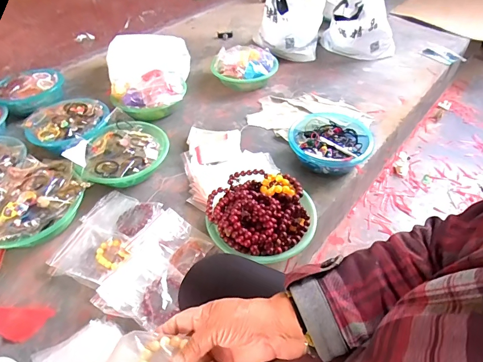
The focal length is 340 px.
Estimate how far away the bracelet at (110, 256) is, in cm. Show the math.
Endpoints: (98, 263), (123, 242)
True size ~ 7.1 cm
Size in pixels = sqrt((123 - 98)**2 + (263 - 242)**2) = 33 px
Distance = focal length * true size / size in pixels = 340 * 7.1 / 33 = 73.2 cm
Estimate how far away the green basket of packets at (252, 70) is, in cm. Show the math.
Endpoints: (210, 67), (278, 67)
True size ~ 24.5 cm
Size in pixels = 278 - 210 = 68 px
Distance = focal length * true size / size in pixels = 340 * 24.5 / 68 = 122.5 cm
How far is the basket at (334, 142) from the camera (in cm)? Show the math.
Endpoints: (288, 143), (374, 143)
True size ~ 24.5 cm
Size in pixels = 374 - 288 = 86 px
Distance = focal length * true size / size in pixels = 340 * 24.5 / 86 = 96.9 cm
